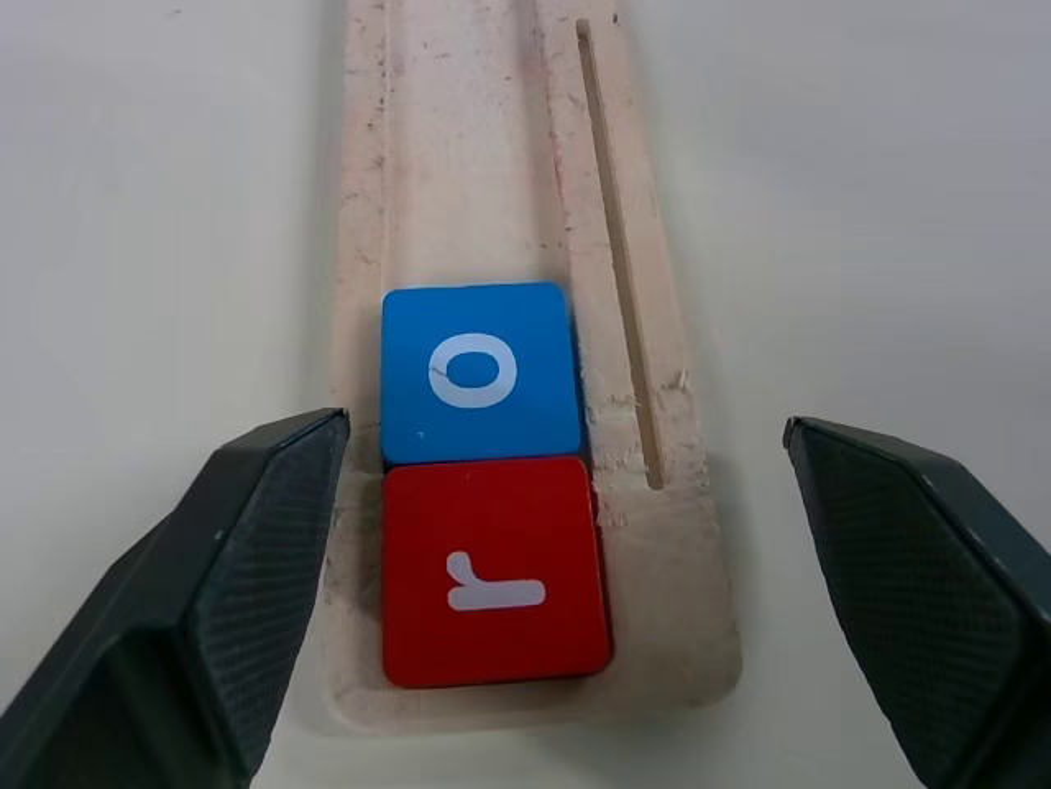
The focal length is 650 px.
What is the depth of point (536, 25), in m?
0.141
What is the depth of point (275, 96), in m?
0.144
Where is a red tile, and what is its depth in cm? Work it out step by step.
Position in the image: (509, 525)
Opposite edges: (484, 461), (498, 681)
Size in pixels = √((498 - 484)² + (681 - 461)²) = 220 px
True size ≈ 3.0 cm
Distance = focal length · true size / size in pixels = 650 · 3.0 / 220 = 8.9 cm
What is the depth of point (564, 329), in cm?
10.5
